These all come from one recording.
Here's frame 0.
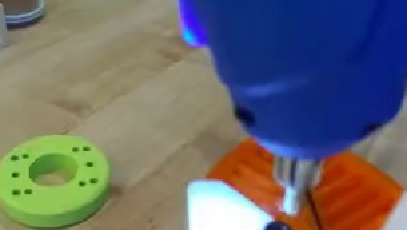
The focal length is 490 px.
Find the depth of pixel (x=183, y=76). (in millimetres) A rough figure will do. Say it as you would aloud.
five hundred thirty-four millimetres
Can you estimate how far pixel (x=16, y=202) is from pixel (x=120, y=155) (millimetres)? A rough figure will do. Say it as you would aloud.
one hundred six millimetres
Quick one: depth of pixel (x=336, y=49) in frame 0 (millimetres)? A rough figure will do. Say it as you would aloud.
one hundred ten millimetres
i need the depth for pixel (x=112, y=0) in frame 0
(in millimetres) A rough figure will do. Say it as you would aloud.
six hundred seventy-four millimetres
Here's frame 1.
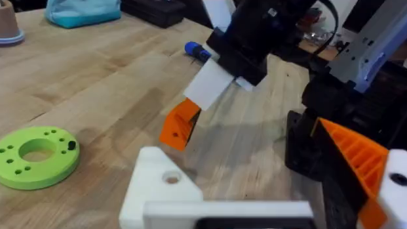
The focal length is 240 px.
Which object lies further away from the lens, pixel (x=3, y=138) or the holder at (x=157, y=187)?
pixel (x=3, y=138)
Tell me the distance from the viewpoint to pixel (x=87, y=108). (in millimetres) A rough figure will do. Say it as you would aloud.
three hundred ninety millimetres
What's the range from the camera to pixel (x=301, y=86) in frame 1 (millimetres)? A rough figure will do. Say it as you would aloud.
seven hundred forty millimetres
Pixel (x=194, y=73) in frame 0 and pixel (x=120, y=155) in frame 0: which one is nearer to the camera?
pixel (x=120, y=155) in frame 0
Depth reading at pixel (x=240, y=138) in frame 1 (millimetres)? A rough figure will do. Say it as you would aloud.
four hundred forty-eight millimetres
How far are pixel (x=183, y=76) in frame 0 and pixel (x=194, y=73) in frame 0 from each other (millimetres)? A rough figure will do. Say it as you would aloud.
sixteen millimetres
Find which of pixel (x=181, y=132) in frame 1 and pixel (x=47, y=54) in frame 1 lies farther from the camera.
pixel (x=47, y=54) in frame 1
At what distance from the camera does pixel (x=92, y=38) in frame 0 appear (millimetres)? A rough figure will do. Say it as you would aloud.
five hundred eighty-two millimetres
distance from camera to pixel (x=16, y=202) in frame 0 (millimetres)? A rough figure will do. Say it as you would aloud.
three hundred forty millimetres
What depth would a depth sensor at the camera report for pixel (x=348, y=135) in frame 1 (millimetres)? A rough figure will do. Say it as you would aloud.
one hundred forty-four millimetres
